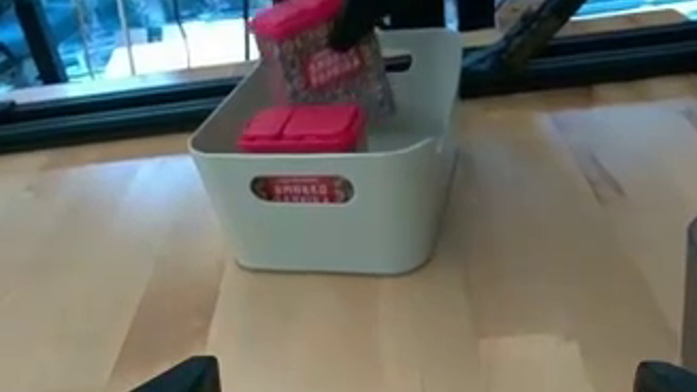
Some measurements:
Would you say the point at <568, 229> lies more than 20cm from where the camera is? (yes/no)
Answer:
Yes.
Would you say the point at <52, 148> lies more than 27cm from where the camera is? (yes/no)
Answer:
Yes.
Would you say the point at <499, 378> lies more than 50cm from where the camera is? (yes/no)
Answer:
No.
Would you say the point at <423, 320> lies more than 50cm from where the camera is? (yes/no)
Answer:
No.
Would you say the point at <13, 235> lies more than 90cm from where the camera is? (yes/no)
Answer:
No.
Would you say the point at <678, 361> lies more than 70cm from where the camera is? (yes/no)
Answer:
No.
